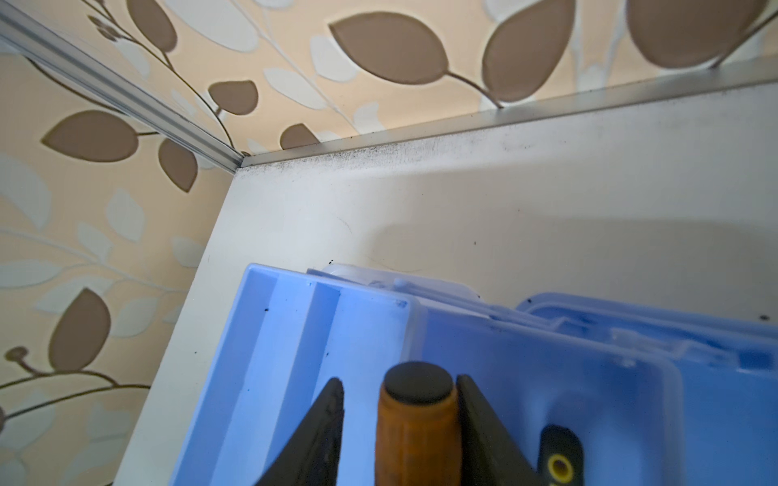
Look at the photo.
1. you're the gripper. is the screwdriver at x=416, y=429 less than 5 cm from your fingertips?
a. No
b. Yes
b. Yes
